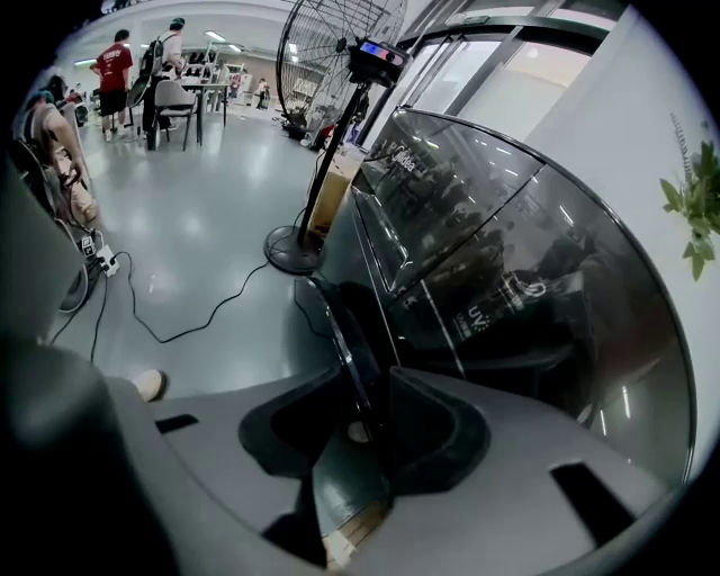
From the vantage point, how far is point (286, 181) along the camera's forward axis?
1.498 m

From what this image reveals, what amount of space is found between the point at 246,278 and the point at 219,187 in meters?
0.987

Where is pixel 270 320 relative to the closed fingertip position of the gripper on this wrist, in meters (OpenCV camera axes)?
(-0.445, 0.111, 0.645)

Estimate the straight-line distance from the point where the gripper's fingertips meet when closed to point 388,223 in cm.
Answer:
11.4

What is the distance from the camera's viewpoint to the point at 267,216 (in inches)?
43.82

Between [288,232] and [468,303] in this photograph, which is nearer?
[468,303]

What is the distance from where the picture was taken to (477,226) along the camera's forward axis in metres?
0.073

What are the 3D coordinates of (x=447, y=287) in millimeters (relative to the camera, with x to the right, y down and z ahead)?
(52, 1, 102)

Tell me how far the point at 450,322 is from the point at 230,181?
185.1 cm

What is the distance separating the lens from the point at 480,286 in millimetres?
70

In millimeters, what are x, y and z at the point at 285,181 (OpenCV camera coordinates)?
(-809, -1067, 1488)

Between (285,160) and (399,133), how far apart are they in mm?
2423

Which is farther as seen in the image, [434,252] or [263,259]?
[263,259]

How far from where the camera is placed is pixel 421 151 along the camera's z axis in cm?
10.8

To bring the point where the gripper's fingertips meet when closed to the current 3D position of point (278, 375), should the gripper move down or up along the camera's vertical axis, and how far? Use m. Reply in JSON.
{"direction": "down", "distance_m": 0.329}

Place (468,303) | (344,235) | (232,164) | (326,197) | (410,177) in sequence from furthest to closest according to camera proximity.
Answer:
(232,164), (326,197), (344,235), (410,177), (468,303)

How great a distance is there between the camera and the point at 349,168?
104.9 cm

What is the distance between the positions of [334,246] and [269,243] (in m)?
0.907

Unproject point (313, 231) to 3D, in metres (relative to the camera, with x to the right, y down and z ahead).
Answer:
(-0.374, -0.403, 1.186)

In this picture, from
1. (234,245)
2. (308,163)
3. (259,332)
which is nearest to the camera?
(259,332)

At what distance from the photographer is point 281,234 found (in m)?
1.029

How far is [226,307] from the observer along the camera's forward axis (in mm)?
669

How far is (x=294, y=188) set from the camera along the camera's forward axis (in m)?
1.484

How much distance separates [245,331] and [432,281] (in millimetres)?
830

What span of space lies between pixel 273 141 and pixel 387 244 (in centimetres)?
328.7

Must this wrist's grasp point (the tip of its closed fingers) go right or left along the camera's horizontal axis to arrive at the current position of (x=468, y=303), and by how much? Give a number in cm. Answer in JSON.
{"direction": "right", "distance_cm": 6.9}

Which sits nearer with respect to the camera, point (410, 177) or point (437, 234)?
point (437, 234)
